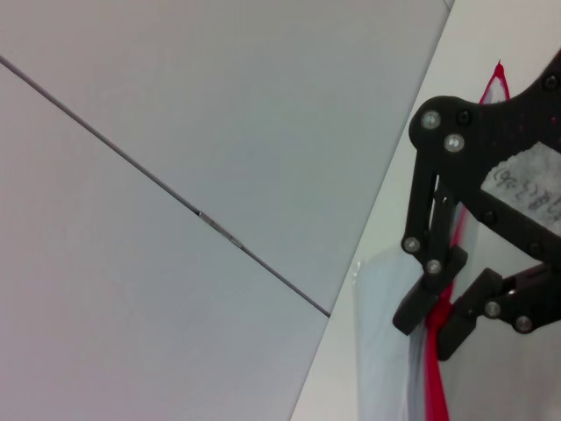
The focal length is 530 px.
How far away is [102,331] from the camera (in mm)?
333

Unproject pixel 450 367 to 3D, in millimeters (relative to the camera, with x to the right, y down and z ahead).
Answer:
(118, 104, 361)

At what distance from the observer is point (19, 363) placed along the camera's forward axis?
304 mm

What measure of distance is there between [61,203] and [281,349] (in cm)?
20.2

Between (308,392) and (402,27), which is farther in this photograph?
(402,27)

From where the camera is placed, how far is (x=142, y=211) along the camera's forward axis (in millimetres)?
349

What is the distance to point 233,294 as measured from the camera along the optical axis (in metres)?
0.39

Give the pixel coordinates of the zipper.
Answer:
(437, 386)

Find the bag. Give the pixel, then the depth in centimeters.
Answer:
(381, 352), 39.7 centimeters

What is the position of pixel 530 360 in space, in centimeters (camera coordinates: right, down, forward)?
(15.5, 9.0, 32.7)

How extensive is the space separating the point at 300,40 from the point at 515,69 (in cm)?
19.6

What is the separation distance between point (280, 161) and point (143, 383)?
192 millimetres

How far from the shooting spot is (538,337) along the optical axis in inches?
13.07

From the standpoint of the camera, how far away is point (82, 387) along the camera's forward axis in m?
0.32

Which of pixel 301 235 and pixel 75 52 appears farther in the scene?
pixel 301 235

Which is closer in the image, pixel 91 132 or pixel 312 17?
pixel 91 132

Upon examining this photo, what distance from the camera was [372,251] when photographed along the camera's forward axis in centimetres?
46.4

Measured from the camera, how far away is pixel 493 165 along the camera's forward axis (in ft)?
0.46

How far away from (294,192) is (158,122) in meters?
0.13
